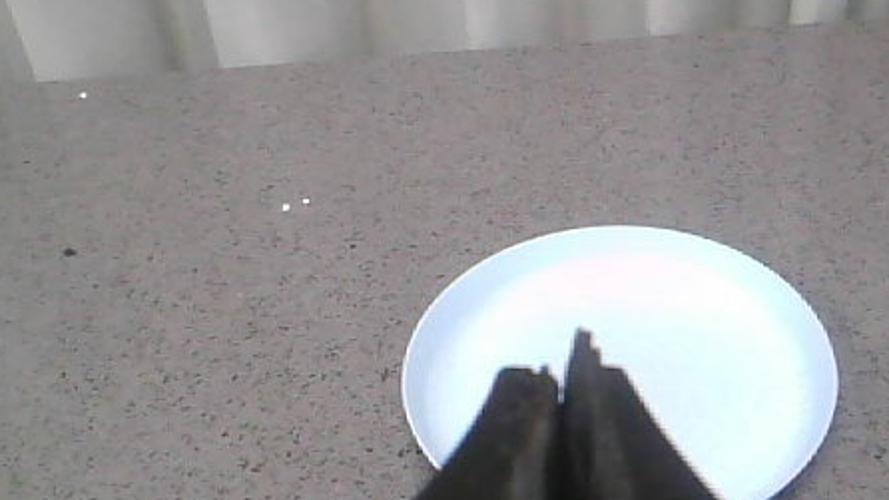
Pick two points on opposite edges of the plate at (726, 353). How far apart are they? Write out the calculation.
Actual span ~ 18.6 cm
Opposite edges: (418, 324), (835, 393)
Span in the image = sqrt((835 - 418)**2 + (393 - 324)**2) = 423 px
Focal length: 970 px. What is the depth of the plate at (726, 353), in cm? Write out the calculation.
Distance = focal length * actual span / span in the image = 970 * 18.6 / 423 = 42.7 cm
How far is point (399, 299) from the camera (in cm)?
49.6
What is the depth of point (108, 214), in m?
0.574
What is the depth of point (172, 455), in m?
0.421
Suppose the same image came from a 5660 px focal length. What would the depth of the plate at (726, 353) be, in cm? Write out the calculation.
Distance = focal length * actual span / span in the image = 5660 * 18.6 / 423 = 248.9 cm
